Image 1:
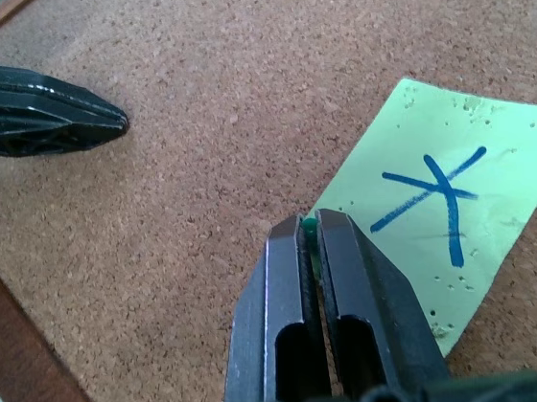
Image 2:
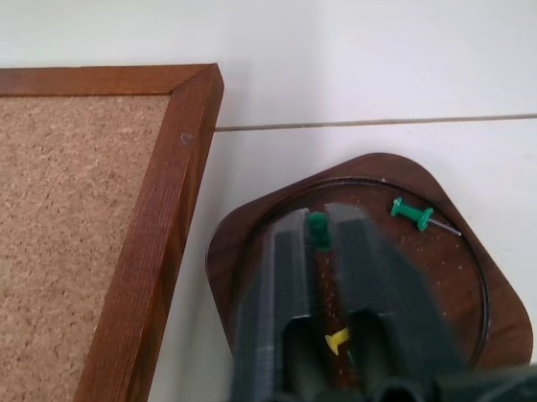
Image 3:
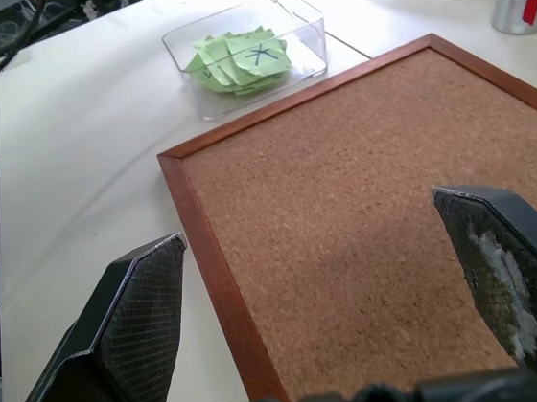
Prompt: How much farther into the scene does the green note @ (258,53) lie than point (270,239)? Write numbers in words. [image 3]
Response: twelve centimetres

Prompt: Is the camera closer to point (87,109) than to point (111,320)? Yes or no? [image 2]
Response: no

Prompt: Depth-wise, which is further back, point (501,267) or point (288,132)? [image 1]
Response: point (288,132)

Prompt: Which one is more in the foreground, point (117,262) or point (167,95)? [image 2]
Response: point (117,262)

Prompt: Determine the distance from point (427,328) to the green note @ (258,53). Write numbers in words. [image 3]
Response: thirty centimetres

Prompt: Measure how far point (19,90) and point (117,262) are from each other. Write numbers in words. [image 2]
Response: twelve centimetres

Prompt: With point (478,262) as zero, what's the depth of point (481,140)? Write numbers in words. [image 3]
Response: twenty-one centimetres

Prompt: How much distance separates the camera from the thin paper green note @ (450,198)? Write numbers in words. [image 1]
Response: eleven centimetres

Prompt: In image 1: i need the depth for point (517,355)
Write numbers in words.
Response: nine centimetres

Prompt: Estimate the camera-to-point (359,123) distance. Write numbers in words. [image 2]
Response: nineteen centimetres

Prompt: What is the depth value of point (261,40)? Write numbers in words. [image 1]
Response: seventeen centimetres

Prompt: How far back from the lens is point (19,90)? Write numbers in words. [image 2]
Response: nineteen centimetres

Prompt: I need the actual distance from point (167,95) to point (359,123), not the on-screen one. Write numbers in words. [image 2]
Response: nine centimetres

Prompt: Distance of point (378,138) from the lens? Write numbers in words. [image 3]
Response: thirty centimetres

